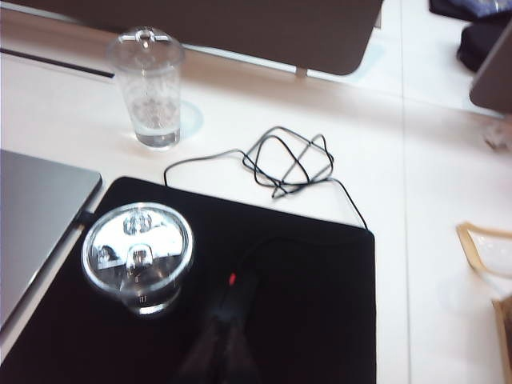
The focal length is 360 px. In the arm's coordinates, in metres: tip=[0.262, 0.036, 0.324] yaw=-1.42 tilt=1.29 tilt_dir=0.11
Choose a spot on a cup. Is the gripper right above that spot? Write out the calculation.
Cup: pixel (145, 56)
Where the gripper would land: below the picture
Offset right in the picture ~ -0.125 m
Offset up in the picture ~ 0.386 m
Picture right, in the arm's axes = (cos(yaw), sin(yaw)) = (cos(-1.42), sin(-1.42)) = (0.150, -0.989)
Picture up, in the arm's axes = (-sin(yaw), cos(yaw)) = (0.989, 0.150)
Move = offset right * picture right + offset up * picture up = -0.125 * (0.150, -0.989) + 0.386 * (0.989, 0.150) = (0.363, 0.182) m
New position = tip + move = (0.262, 0.036) + (0.363, 0.182) = (0.625, 0.218) m
Length of the move = sqrt(0.363**2 + 0.182**2) = 0.406 m
Lined up (within 0.02 m)? 0.406 >= 0.02, so no
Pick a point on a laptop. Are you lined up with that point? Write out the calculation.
Laptop: pixel (45, 194)
Where the gripper would land: below the picture
Offset right in the picture ~ -0.233 m
Offset up in the picture ~ 0.260 m
Picture right, in the arm's axes = (cos(yaw), sin(yaw)) = (cos(-1.42), sin(-1.42)) = (0.150, -0.989)
Picture up, in the arm's axes = (-sin(yaw), cos(yaw)) = (0.989, 0.150)
Move = offset right * picture right + offset up * picture up = -0.233 * (0.150, -0.989) + 0.260 * (0.989, 0.150) = (0.222, 0.269) m
New position = tip + move = (0.262, 0.036) + (0.222, 0.269) = (0.484, 0.305) m
Length of the move = sqrt(0.222**2 + 0.269**2) = 0.349 m
Lined up (within 0.02 m)? 0.349 >= 0.02, so no
